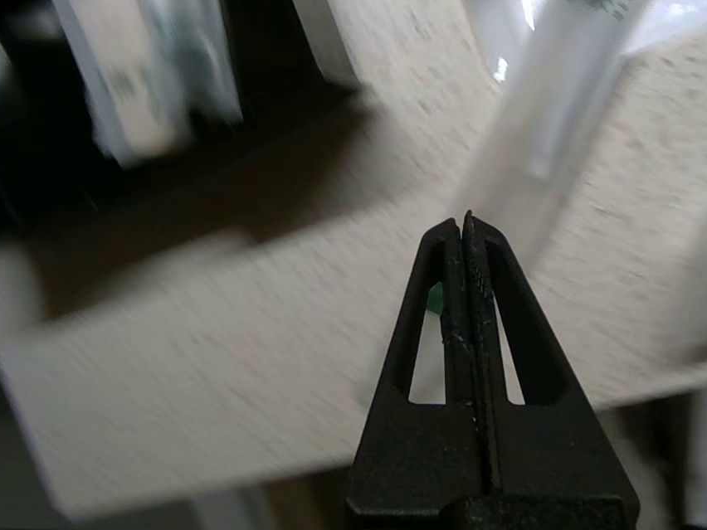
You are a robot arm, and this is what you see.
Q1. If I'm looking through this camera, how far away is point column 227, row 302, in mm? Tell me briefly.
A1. From where the picture was taken, point column 227, row 302 is about 273 mm away.

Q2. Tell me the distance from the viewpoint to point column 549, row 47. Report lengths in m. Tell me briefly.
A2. The z-distance from the camera to point column 549, row 47 is 0.19 m.

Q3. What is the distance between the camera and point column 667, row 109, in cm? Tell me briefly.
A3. Relative to the camera, point column 667, row 109 sits at a depth of 18 cm.

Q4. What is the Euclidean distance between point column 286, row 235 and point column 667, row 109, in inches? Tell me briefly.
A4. Point column 667, row 109 lies at a distance from point column 286, row 235 of about 7 in.

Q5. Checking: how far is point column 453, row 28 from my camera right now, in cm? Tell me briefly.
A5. Point column 453, row 28 appears at a camera distance of 21 cm.

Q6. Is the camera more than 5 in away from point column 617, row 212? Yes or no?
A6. Yes.

